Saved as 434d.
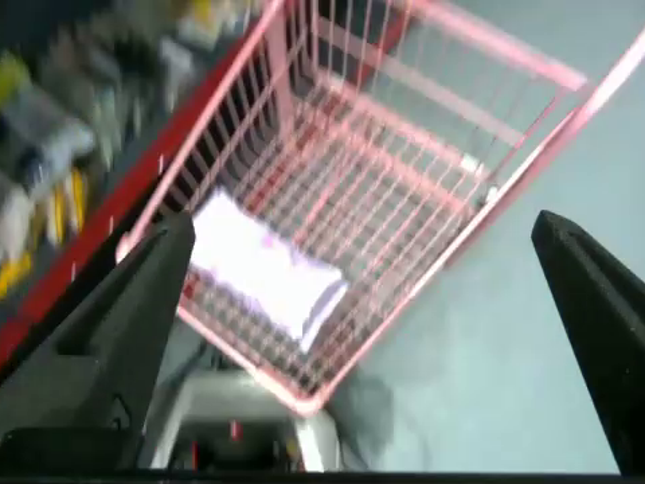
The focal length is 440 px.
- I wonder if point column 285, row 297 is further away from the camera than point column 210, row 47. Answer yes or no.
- No
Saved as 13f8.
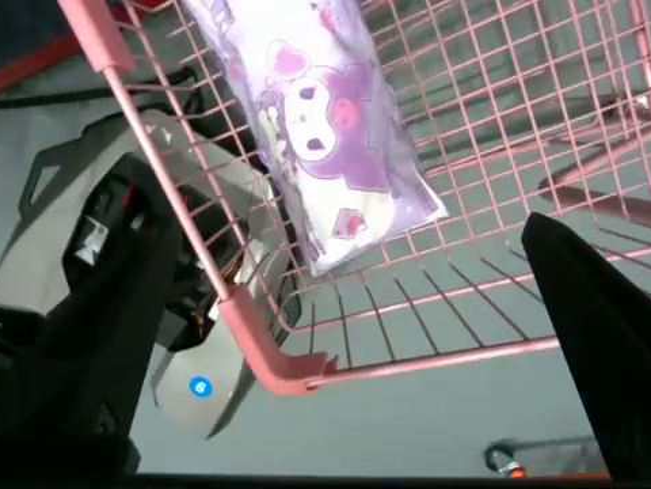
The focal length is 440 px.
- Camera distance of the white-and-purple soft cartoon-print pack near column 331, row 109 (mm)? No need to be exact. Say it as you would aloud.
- Two hundred fifty-six millimetres
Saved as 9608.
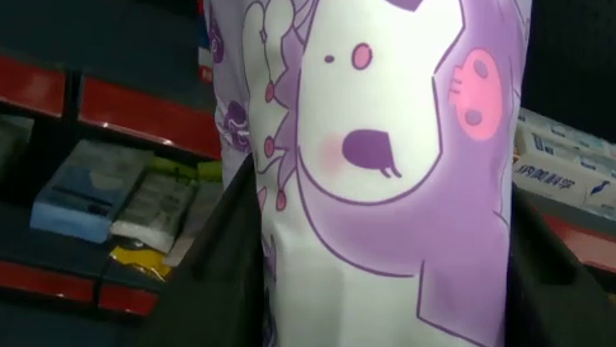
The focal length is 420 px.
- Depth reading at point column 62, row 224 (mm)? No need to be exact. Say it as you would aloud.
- Seven hundred fourteen millimetres
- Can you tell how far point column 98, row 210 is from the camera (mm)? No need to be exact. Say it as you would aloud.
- Seven hundred twenty-six millimetres
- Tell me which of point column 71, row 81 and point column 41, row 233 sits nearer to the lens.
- Point column 71, row 81
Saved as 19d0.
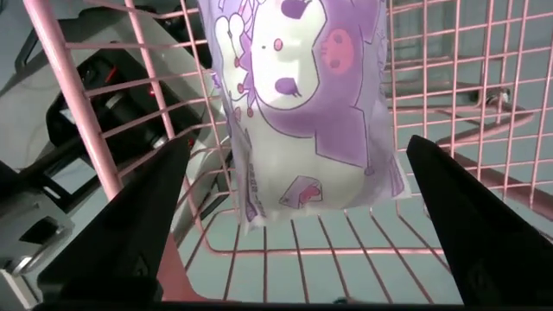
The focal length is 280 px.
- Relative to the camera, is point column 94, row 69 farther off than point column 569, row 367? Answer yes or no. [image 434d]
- No
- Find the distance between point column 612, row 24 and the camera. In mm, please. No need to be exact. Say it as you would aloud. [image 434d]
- One thousand three hundred twenty-three millimetres
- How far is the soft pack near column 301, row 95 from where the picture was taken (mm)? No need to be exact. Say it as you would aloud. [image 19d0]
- One hundred sixteen millimetres
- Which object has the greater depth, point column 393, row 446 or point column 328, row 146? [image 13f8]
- Point column 393, row 446
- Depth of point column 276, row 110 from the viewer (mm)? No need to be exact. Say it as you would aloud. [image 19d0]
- One hundred nineteen millimetres
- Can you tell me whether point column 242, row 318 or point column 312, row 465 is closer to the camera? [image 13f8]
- Point column 242, row 318
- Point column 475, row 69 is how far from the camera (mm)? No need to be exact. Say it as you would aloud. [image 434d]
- One thousand two hundred ninety-two millimetres
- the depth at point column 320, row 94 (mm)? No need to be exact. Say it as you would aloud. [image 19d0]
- One hundred sixteen millimetres
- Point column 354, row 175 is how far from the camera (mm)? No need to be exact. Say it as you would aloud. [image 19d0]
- One hundred thirty-two millimetres
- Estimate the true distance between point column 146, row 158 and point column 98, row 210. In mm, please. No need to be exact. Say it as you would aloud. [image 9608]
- One hundred thirty-seven millimetres
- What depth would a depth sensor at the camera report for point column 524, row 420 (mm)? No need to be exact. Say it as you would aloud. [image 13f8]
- One thousand one hundred twenty-nine millimetres
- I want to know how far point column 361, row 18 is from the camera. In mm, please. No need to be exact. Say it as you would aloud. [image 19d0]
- One hundred fourteen millimetres
